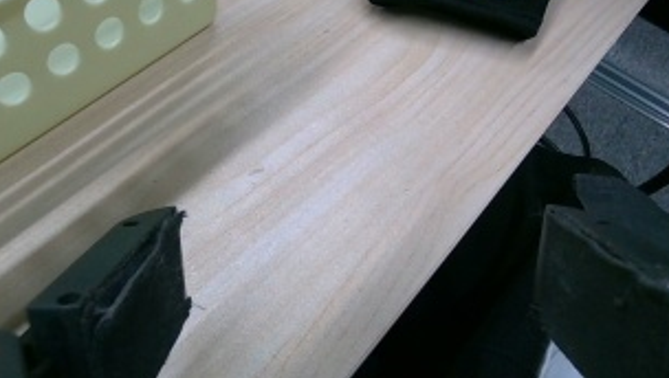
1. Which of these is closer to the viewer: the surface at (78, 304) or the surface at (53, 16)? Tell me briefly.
That's the surface at (78, 304).
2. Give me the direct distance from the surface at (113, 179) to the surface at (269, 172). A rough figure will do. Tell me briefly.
roughly 5cm
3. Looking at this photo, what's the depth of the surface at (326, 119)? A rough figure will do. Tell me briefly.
Estimated at 16cm.
